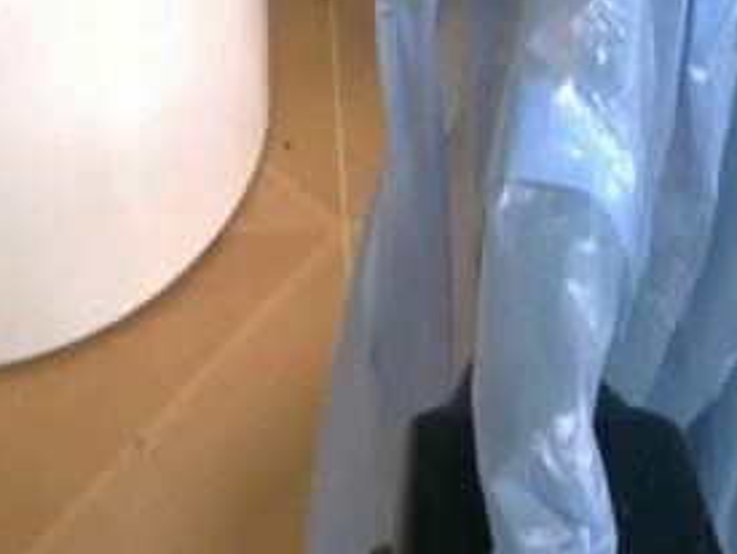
Prompt: Is the surface at (298, 239) nearer to the point the photo was taken from than the surface at (513, 290)? Answer in JSON.
Response: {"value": false}

Prompt: Is the surface at (296, 140) nearer to the point the photo was taken from than the surface at (540, 434)? Answer in JSON.
Response: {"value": false}

Prompt: Is the surface at (623, 202) nearer to the point the photo was taken from than the surface at (223, 164)? Answer in JSON.
Response: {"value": true}

Prompt: How far is the surface at (513, 290) away from the surface at (296, 140), in cm? Answer in JSON.
Response: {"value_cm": 53.4}

